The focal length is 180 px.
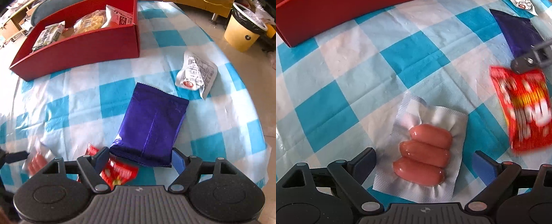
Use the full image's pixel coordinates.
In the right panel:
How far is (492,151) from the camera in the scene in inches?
6.35

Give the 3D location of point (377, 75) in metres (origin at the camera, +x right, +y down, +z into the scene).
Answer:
(-0.037, -0.036, 0.175)

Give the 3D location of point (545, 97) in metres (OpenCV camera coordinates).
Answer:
(0.140, -0.016, 0.155)

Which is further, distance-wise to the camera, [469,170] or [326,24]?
[326,24]

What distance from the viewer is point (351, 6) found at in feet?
0.583

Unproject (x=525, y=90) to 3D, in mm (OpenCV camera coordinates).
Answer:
(116, -22, 162)

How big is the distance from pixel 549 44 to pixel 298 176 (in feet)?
0.611

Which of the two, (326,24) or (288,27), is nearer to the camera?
(288,27)

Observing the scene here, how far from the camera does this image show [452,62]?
184 mm

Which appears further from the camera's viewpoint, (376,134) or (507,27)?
(507,27)

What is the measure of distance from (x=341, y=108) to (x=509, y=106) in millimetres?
163

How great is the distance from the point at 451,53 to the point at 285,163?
211 millimetres

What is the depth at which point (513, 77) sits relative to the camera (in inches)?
6.68

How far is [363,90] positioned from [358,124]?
0.034m

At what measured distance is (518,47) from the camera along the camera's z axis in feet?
0.584

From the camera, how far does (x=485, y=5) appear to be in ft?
0.725

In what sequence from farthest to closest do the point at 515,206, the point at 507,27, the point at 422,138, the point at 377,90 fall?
the point at 507,27 > the point at 377,90 > the point at 422,138 > the point at 515,206

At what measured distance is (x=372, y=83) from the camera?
0.566 feet

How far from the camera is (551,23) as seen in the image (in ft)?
0.768

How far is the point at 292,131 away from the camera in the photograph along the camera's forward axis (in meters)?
0.153

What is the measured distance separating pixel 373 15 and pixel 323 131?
0.493 feet

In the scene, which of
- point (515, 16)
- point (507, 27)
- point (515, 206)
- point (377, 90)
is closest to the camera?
point (515, 206)

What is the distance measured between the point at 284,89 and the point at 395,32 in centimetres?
14.4
